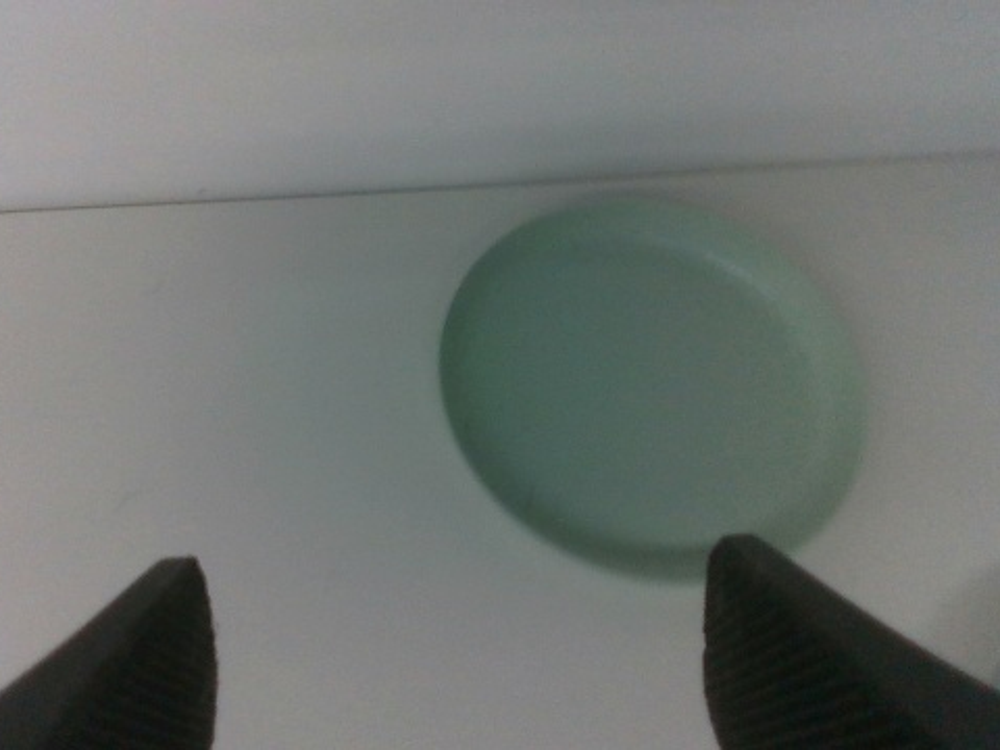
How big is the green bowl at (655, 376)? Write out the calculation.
Real span ≈ 19.4 cm
Edge pixels: (465, 277), (838, 501)
Span in the image = √((838 − 465)² + (501 − 277)²) = 435 px
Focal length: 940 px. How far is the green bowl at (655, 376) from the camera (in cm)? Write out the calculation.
Distance = focal length × real span ÷ span in the image = 940 × 19.4 ÷ 435 = 41.9 cm
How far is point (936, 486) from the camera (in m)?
0.422
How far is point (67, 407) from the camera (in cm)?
41.7
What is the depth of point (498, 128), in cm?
45.5
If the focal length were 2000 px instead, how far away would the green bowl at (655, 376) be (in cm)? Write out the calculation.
Distance = focal length × real span ÷ span in the image = 2000 × 19.4 ÷ 435 = 89.2 cm
